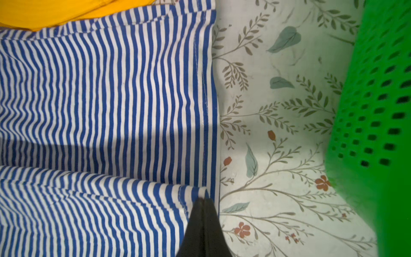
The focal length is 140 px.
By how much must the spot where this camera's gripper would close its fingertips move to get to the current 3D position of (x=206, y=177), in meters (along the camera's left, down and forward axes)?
(-0.003, 0.001, 0.055)

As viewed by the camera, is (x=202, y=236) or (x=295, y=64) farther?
(x=295, y=64)

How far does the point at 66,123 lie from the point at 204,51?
0.586 ft

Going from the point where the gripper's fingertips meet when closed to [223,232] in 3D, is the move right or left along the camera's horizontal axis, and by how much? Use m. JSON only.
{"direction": "right", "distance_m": 0.022}

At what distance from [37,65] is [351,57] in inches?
13.32

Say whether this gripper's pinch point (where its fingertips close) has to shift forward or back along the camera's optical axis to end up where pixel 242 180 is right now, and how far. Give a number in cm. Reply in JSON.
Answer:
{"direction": "forward", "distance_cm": 5.4}

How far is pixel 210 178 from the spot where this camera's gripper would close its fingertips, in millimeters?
56

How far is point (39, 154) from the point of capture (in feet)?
0.580

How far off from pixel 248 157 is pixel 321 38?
0.415ft

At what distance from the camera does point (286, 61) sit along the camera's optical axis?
14.0cm

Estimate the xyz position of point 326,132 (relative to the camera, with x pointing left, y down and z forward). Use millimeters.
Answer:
(-116, 7, 137)

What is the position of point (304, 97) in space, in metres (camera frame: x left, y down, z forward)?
(-0.096, -0.024, 0.139)

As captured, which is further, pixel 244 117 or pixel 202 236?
pixel 244 117

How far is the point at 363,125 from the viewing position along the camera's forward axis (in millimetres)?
90

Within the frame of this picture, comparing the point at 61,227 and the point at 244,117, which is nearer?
the point at 244,117

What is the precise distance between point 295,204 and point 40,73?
1.053ft

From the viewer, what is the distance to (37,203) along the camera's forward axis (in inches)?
6.60

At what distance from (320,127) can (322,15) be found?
9.9 centimetres

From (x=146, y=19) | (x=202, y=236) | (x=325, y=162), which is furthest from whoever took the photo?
(x=146, y=19)

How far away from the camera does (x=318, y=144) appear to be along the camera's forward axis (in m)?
0.138

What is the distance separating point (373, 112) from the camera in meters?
0.084

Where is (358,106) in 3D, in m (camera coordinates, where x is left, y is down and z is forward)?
(-0.106, -0.012, 0.099)

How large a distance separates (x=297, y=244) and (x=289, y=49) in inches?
7.09

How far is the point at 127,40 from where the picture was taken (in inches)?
6.21

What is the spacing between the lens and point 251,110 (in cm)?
14.6

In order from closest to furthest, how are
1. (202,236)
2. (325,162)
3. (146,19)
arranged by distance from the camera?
(202,236) < (325,162) < (146,19)

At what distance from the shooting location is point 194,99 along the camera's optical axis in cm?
14.7
